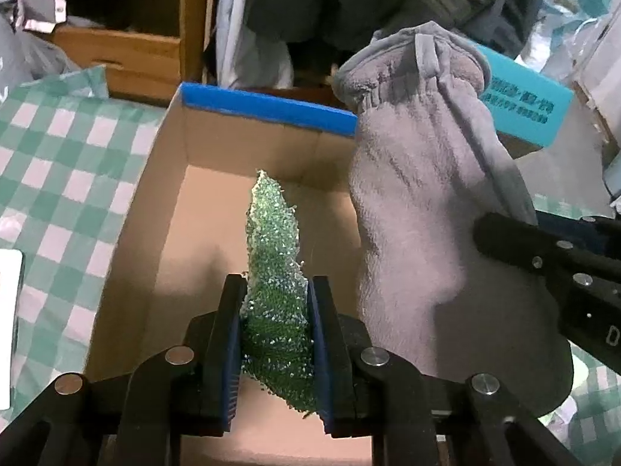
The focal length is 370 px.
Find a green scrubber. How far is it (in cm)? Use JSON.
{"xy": [277, 339], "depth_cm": 9.5}
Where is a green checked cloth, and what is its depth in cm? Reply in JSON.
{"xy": [47, 179], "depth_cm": 35.1}
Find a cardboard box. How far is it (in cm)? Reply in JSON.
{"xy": [277, 463], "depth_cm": 23.6}
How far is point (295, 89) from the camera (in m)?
0.832
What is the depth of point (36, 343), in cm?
26.2
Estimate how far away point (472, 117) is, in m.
0.149
